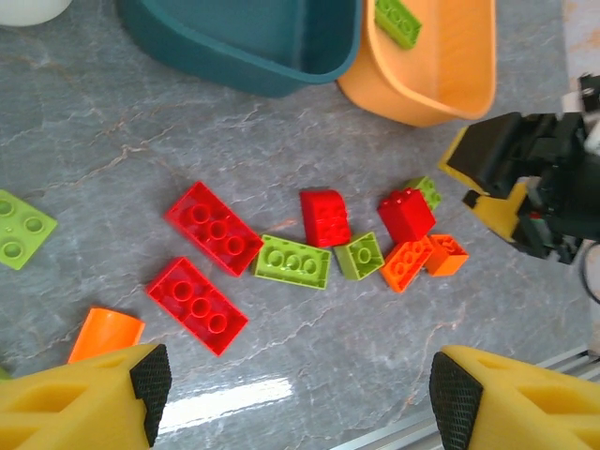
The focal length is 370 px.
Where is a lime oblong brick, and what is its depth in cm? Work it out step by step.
Pixel: (292, 262)
Edge pixels: (287, 283), (296, 242)
Size in pixels = √((296 - 287)² + (283 - 242)²) = 42 px
True size ≈ 3.3 cm
Distance from the camera = focal length × true size / size in pixels = 370 × 3.3 / 42 = 29.1 cm
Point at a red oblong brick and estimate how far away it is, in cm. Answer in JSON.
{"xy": [198, 304], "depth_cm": 23.9}
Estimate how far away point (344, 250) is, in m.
0.306
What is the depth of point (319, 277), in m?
0.303
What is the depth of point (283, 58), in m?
0.306
